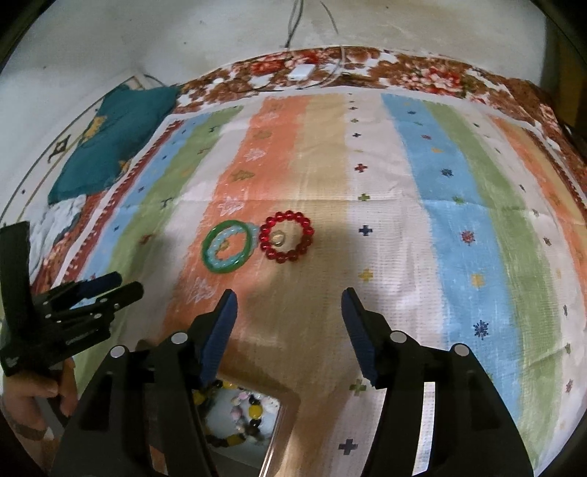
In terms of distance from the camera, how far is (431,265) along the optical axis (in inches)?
8.48

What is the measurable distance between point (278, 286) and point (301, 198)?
13.0 centimetres

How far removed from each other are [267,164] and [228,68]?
767mm

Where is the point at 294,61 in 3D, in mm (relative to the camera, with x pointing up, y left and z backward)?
(696, -7, -675)

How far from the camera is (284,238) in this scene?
0.907 ft

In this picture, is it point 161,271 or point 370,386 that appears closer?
point 370,386

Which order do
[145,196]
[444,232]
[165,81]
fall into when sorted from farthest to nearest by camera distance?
[165,81]
[145,196]
[444,232]

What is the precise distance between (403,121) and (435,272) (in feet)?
1.138

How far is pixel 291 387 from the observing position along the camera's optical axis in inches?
6.95

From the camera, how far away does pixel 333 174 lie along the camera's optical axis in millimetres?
328

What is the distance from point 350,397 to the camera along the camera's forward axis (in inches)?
6.21

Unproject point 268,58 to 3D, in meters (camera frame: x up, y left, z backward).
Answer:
(0.752, 0.099, -0.703)

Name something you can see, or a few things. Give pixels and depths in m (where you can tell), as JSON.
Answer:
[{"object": "red bracelet", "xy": [287, 236]}, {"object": "metal tin", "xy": [253, 415], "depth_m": 0.160}, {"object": "bangle", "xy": [228, 246]}]

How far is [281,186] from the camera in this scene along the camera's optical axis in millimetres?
332

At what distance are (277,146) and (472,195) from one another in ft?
1.144

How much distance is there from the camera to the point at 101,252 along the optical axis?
334mm

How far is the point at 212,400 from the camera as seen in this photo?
17.3 centimetres

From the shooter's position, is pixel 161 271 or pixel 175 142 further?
pixel 175 142
